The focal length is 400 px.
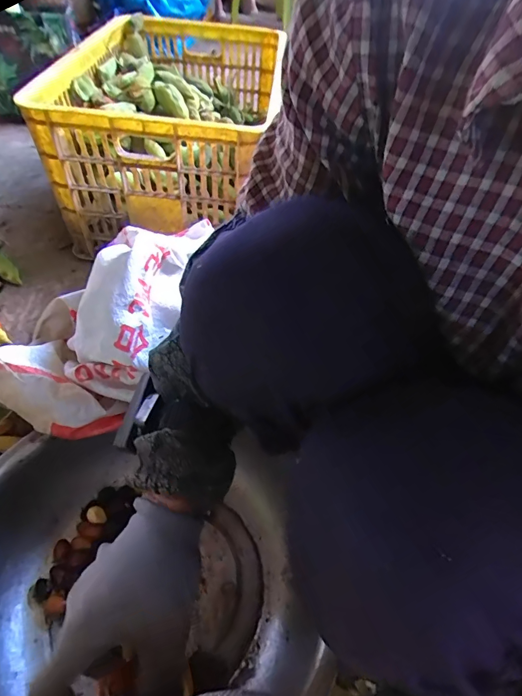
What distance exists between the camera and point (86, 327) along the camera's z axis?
402mm

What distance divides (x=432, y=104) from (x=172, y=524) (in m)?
0.281

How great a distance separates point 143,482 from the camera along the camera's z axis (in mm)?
285

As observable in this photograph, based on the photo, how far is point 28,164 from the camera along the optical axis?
1.152 m

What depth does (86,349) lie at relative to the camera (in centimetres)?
41.6

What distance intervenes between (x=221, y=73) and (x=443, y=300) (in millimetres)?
1091

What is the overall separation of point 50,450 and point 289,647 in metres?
0.351

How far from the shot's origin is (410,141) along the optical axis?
18.1 cm

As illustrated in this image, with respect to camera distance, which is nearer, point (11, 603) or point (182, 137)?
point (11, 603)

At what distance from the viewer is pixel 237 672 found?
15.77 inches

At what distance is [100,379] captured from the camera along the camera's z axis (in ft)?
1.633

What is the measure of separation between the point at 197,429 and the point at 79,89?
2.791 feet

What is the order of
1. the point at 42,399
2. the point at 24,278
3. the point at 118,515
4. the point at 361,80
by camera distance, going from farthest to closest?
the point at 24,278 > the point at 118,515 > the point at 42,399 > the point at 361,80

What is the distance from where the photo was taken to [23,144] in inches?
48.47

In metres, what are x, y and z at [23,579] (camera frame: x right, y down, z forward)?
(-0.276, 0.269, 0.459)

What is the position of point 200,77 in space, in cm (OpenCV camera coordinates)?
(-15.3, -68.6, 101.3)

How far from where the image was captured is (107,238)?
83.4cm

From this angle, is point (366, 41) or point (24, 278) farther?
point (24, 278)

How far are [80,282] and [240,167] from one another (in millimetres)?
419

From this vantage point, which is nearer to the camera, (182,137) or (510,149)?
(510,149)

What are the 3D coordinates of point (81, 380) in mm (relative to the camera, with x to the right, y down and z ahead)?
(-222, 41, 489)

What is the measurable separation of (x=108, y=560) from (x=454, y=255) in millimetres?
285

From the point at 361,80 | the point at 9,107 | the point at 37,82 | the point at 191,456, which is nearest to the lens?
the point at 361,80
